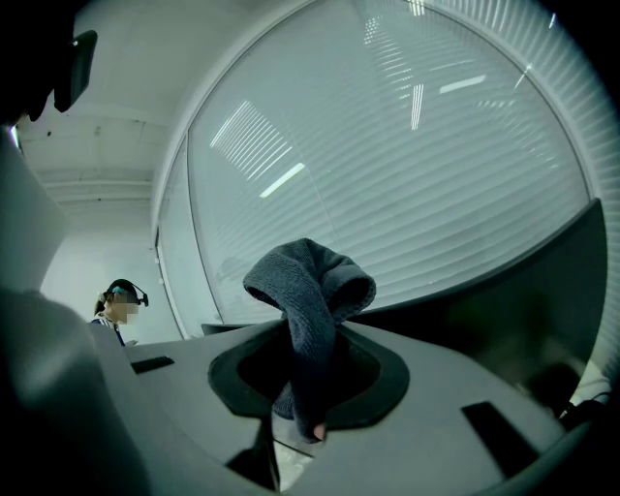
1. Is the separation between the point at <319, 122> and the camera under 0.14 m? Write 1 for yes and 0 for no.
0
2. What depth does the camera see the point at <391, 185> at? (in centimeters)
Somewhere near 25.1 cm.
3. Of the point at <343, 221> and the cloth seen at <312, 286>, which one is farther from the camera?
The point at <343, 221>, it's more distant.
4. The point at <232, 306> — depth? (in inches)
Depth: 22.2 in.
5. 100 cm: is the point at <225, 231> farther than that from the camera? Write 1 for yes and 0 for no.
0
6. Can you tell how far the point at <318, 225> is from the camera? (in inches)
13.2 in.
